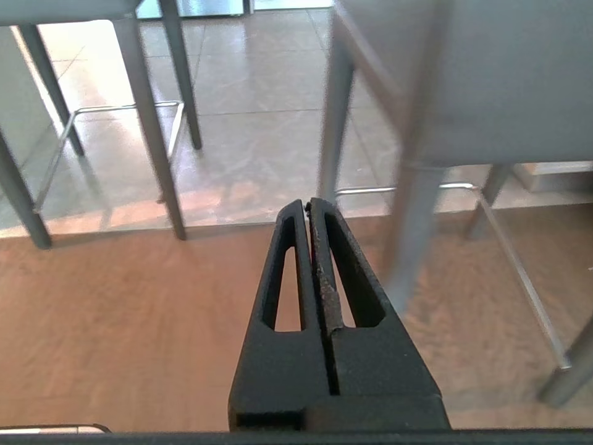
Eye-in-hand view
<question>Of pixel (487, 248) and pixel (491, 383), which is a longer way from the camera? Answer in a sentence.</question>
<answer>Depth comparison of pixel (487, 248) and pixel (491, 383): the farther is pixel (487, 248).</answer>
<question>Pixel (276, 97) or pixel (500, 50): which one is nearer the camera? Answer in a sentence.</question>
<answer>Between pixel (276, 97) and pixel (500, 50), the one more in the foreground is pixel (500, 50).</answer>
<question>Say which is nearer to the lens: pixel (421, 42) or pixel (200, 377). Answer in a sentence.</question>
<answer>Out of pixel (421, 42) and pixel (200, 377), closest to the camera is pixel (421, 42).</answer>
<question>how far apart pixel (500, 50) and pixel (276, 97)
Roughly is fine. Answer in a sentence.</question>
<answer>The direct distance between pixel (500, 50) and pixel (276, 97) works out to 137 centimetres.</answer>
<question>Along the viewing direction, how far away is pixel (91, 310)? Roughly is fine. Answer in a sentence.</question>
<answer>From the lens, pixel (91, 310) is about 86 centimetres away.</answer>
